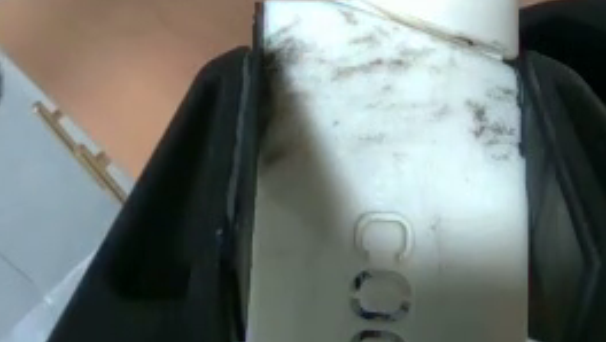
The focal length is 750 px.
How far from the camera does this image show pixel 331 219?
0.120 metres

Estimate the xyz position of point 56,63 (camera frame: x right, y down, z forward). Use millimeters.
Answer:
(-216, -96, 671)

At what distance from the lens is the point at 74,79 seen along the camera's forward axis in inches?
25.68

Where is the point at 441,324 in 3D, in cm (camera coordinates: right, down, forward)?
(2.1, 2.3, 11.5)

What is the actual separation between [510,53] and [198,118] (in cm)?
5.2

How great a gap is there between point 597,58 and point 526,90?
182 millimetres

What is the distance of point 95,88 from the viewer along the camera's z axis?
638 millimetres

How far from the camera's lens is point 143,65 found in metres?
0.640

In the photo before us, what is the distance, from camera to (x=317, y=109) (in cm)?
12.3

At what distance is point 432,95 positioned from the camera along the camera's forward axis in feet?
0.399

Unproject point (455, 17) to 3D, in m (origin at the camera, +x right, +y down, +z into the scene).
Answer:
(0.025, -0.025, 0.122)

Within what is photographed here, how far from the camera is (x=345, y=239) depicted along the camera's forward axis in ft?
0.391

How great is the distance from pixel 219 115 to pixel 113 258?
0.102 feet

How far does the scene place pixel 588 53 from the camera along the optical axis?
28.3 centimetres

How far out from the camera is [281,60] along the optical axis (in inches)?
4.95
